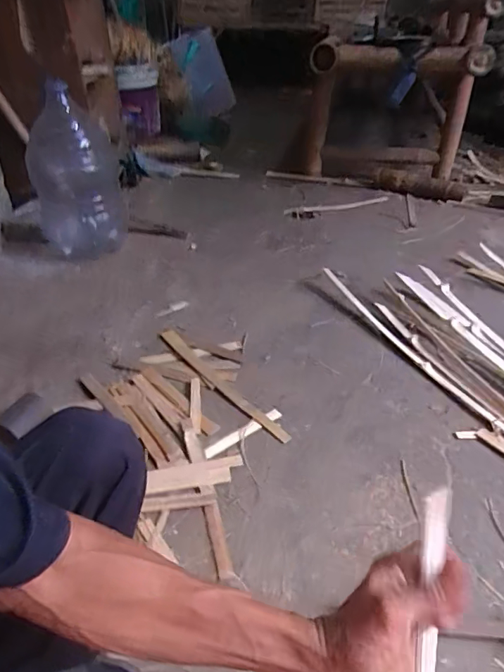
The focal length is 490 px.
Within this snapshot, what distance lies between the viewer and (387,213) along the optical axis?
1.749 meters

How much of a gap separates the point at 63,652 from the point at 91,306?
36.85 inches

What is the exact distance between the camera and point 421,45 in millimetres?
1694

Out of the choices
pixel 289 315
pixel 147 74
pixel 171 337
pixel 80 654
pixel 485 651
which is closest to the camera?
pixel 80 654

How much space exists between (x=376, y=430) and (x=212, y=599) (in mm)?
619

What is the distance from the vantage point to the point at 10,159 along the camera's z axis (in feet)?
5.036

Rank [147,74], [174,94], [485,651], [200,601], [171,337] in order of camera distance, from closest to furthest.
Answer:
[200,601] < [485,651] < [171,337] < [147,74] < [174,94]

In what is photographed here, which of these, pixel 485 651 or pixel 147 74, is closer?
pixel 485 651

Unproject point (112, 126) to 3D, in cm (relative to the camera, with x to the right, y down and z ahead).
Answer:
(-55.5, -83.2, 193.3)

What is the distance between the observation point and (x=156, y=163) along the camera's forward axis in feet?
6.991

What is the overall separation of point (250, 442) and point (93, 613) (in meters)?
0.554

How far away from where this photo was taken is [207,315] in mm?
1194

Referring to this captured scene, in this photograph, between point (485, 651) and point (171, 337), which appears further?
point (171, 337)

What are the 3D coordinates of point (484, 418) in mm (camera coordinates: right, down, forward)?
(436, 154, 911)

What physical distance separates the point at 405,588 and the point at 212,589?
0.412 ft

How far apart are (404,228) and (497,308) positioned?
50.4cm

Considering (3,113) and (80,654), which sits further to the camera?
(3,113)

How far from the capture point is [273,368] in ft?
3.468

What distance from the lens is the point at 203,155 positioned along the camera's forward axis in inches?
89.80

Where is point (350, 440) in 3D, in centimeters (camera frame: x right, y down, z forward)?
(17.6, 18.6, 86.4)

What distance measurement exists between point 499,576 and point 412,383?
402 mm

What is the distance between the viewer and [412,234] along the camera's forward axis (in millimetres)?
1624

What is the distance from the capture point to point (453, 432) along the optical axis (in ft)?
2.926
